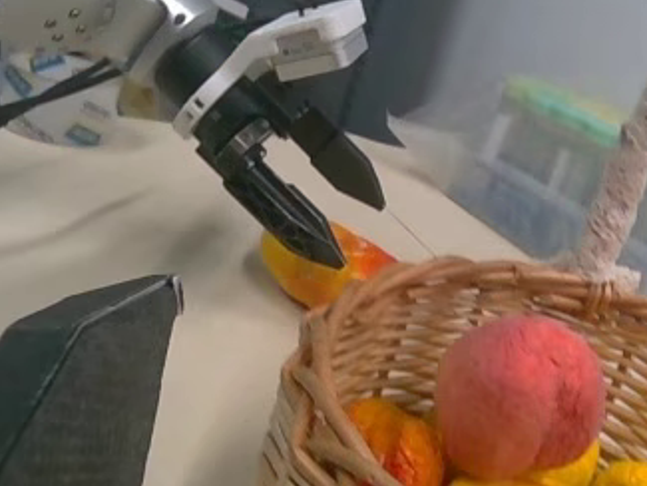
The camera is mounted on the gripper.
the spot at <162, 224> camera range (inches):
20.3
nearest to cam (the spot at <516, 104>|the spot at <134, 261>):
spot at <134, 261>
Distance (the spot at <514, 222>, the spot at <291, 74>) (inches):
13.4
3D distance between the spot at <516, 327> and the spot at <162, 224> (inches):
11.7
the spot at <516, 327> camera distance (inches):
10.9
the spot at <514, 222>-the spot at <36, 267> closer to camera:
spot at <36, 267>
